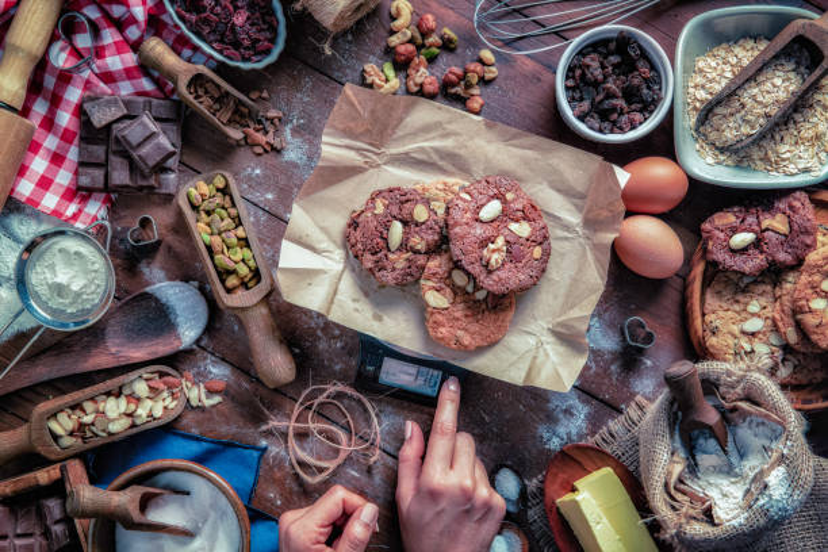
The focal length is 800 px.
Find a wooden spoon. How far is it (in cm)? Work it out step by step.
Location: (245, 301)
Opposite edges: (199, 176), (283, 384)
Apparent size = √((283 - 199)² + (384 - 176)²) = 224 px
Physical size ≈ 19.1 cm
Distance from the camera = focal length · physical size / apparent size = 800 · 19.1 / 224 = 68.2 cm
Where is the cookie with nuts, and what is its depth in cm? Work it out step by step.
Location: (498, 236)
Opposite edges: (474, 183), (525, 290)
Apparent size = √((525 - 474)² + (290 - 183)²) = 119 px
Physical size ≈ 9.5 cm
Distance from the camera = focal length · physical size / apparent size = 800 · 9.5 / 119 = 63.9 cm
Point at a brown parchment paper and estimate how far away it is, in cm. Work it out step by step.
Location: (460, 153)
Opposite edges: (309, 180), (604, 283)
Apparent size = √((604 - 309)² + (283 - 180)²) = 312 px
Physical size ≈ 26.3 cm
Distance from the camera = focal length · physical size / apparent size = 800 · 26.3 / 312 = 67.4 cm
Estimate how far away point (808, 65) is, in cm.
66.7
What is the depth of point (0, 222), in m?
0.70
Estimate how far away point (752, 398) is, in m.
0.64
